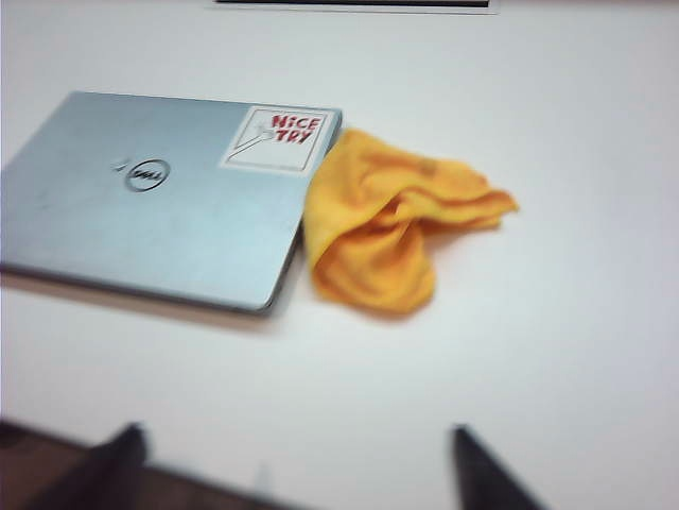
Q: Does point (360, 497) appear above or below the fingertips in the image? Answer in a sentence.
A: In the image, point (360, 497) is below the fingertips.
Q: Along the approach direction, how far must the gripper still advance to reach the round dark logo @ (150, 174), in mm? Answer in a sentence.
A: Ignoring sideways offset, the round dark logo @ (150, 174) is ahead of the fingertips along the approach axis by 362 millimeters.
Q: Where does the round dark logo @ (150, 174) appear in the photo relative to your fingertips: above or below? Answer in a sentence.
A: In the photo, the round dark logo @ (150, 174) is above the fingertips.
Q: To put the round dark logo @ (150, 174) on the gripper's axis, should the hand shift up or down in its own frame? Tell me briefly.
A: The gripper should go down.
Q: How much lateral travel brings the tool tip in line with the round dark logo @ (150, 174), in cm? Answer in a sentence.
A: Measured sideways from the fingers, the position of the round dark logo @ (150, 174) is 18.3 centimeters to the left.
